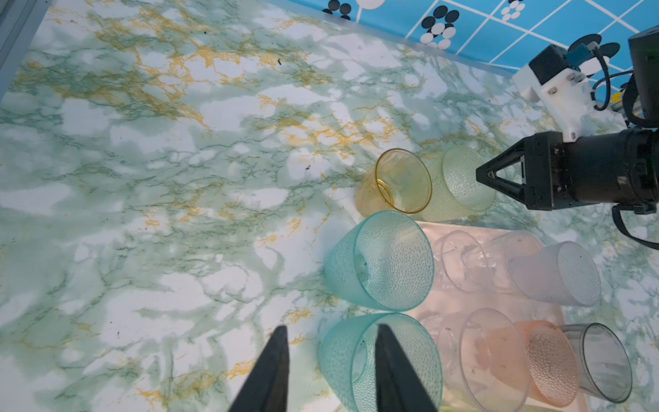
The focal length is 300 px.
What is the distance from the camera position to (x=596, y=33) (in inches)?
21.34

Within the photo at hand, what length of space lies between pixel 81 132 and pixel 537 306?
2.011ft

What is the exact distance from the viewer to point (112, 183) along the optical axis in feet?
1.01

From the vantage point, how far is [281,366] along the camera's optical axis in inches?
3.36

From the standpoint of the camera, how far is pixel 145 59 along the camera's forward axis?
349 millimetres

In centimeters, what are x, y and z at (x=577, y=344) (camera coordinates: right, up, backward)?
(28.2, -14.6, -35.8)

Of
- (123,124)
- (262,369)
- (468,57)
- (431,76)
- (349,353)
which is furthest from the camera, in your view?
(468,57)

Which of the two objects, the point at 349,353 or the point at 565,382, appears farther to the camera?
the point at 565,382

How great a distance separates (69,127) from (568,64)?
50.5cm

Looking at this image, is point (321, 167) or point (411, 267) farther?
point (321, 167)

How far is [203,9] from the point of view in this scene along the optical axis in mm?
394

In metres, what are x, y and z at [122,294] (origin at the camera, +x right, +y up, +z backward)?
(-0.192, -0.075, -0.289)

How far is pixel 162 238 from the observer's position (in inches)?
12.24

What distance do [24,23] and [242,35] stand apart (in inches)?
9.53

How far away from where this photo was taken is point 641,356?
1.614 feet

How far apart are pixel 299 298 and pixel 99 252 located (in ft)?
0.66

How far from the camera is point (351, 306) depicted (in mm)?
360

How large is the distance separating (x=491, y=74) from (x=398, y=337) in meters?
0.54

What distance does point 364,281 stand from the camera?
252mm

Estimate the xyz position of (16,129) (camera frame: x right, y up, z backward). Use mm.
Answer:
(-309, 71, -290)

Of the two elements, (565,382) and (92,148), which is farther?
(565,382)

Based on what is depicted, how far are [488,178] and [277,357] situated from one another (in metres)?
0.33

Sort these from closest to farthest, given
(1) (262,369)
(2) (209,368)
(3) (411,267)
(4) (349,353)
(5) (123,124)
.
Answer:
(1) (262,369)
(4) (349,353)
(3) (411,267)
(2) (209,368)
(5) (123,124)
